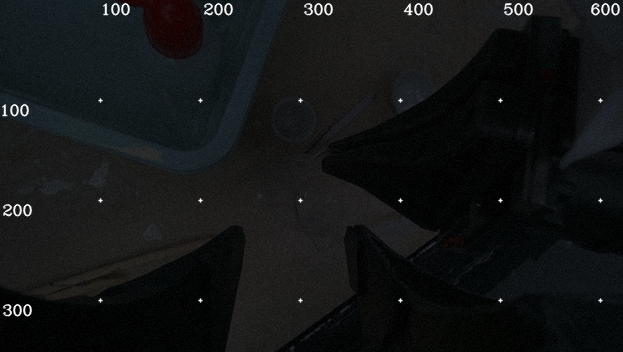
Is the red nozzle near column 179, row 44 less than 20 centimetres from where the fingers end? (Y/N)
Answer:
Y
